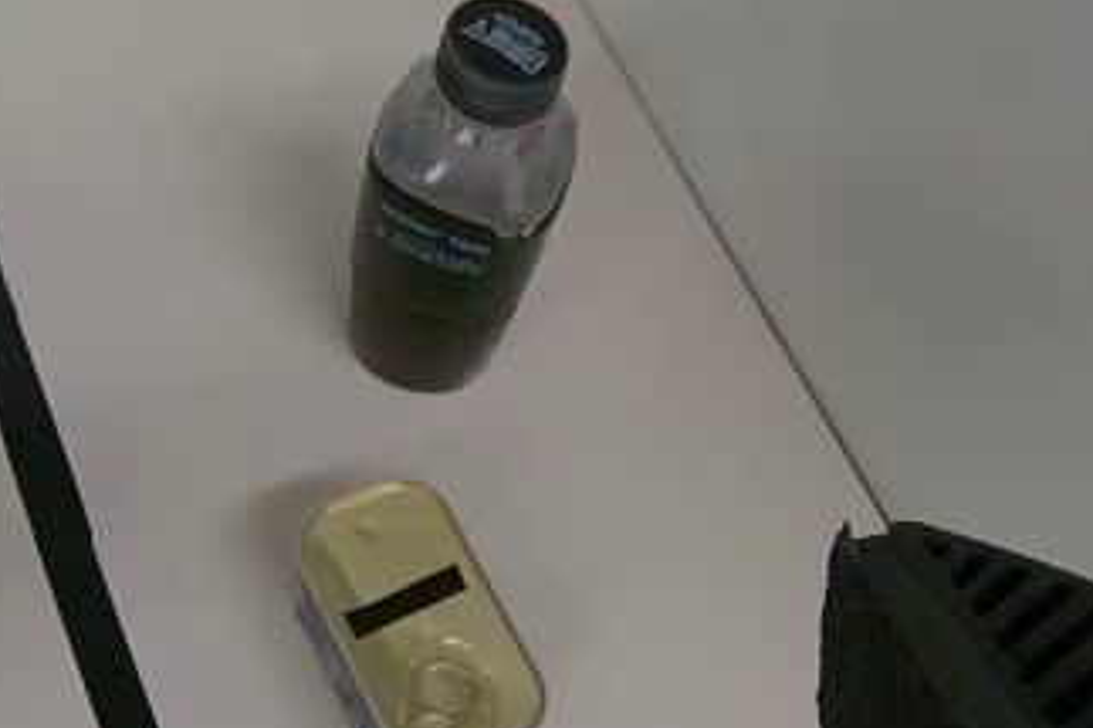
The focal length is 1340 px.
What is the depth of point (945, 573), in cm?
10.1
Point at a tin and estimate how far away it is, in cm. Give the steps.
Position in the image: (414, 631)
Endpoints: (335, 674), (493, 589)
Apparent span = √((493 − 335)² + (674 − 589)²) = 179 px
True span ≈ 6.0 cm
Depth = focal length × true span / apparent span = 1340 × 6.0 / 179 = 44.9 cm
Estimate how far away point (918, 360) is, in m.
0.514
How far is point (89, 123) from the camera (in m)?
0.562
